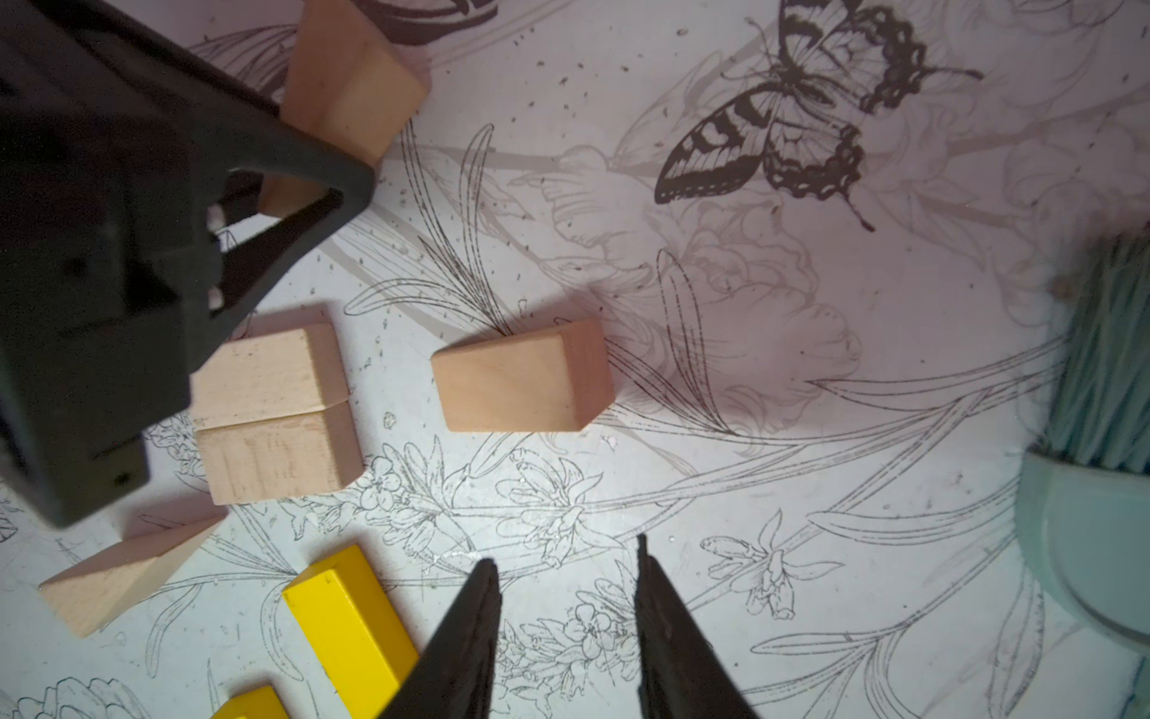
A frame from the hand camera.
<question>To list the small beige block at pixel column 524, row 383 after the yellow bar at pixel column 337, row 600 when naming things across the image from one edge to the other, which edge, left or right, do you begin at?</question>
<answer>Left.</answer>
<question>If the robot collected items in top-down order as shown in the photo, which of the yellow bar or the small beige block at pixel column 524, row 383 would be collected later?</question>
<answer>The yellow bar.</answer>
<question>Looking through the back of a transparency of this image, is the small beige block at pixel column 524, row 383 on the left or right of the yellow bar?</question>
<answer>Left.</answer>
